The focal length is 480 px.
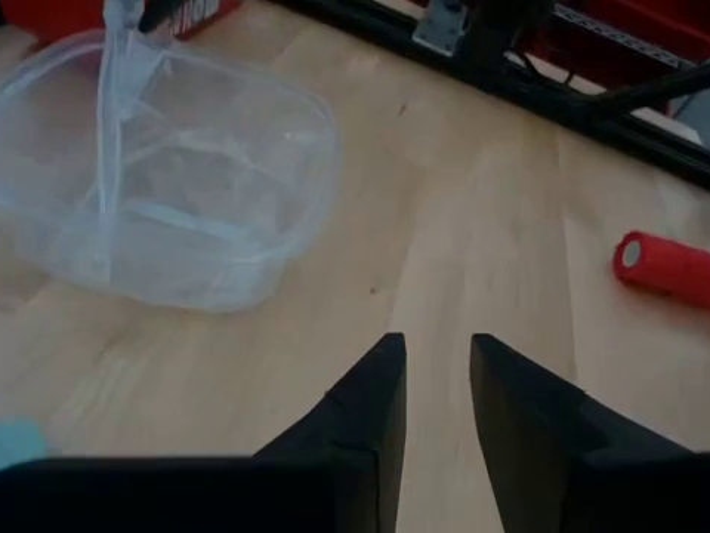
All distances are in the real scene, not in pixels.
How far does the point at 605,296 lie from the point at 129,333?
0.332 m

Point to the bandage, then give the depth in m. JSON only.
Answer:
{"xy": [703, 274], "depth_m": 0.360}

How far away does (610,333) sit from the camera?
337mm

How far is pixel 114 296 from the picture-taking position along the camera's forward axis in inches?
10.17

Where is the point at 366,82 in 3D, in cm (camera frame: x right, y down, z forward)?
(1.2, -18.6, 48.6)

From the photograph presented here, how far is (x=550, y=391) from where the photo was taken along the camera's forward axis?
73mm

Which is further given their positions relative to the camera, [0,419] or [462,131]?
[462,131]

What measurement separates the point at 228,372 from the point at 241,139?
0.561 feet

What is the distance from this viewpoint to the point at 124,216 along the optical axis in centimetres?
29.3

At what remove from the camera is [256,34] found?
1.599 feet

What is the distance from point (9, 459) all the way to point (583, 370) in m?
0.307

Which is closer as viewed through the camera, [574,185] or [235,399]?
[235,399]

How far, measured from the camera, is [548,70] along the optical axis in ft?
2.036

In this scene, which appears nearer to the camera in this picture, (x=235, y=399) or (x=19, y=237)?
(x=235, y=399)

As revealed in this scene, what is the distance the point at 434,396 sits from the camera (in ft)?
0.872

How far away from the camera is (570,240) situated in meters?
0.402

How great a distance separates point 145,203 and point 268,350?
0.124 meters

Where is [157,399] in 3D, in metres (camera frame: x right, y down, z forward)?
(-0.091, 0.061, 0.229)

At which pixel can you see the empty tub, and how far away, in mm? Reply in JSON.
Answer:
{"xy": [144, 176], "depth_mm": 319}
